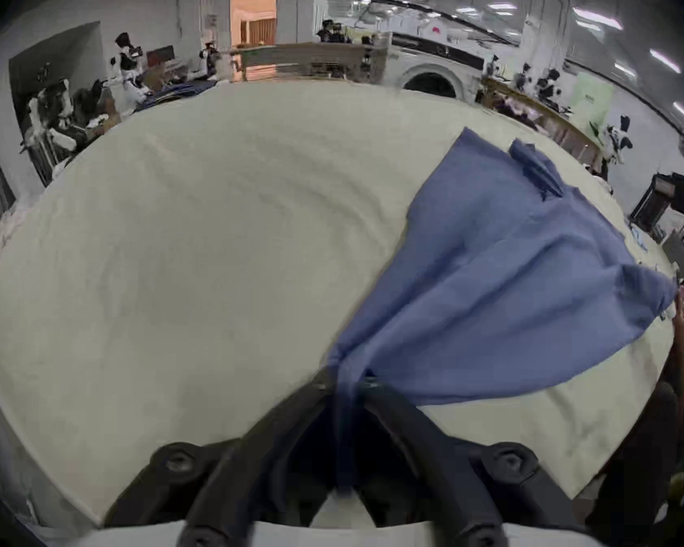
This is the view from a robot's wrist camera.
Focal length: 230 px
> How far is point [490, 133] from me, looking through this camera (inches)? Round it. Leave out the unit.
17
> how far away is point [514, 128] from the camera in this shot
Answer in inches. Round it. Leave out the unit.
22
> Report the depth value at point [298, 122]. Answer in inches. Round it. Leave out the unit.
12
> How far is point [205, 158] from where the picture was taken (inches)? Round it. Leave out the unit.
9
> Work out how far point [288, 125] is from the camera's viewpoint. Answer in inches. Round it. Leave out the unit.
12
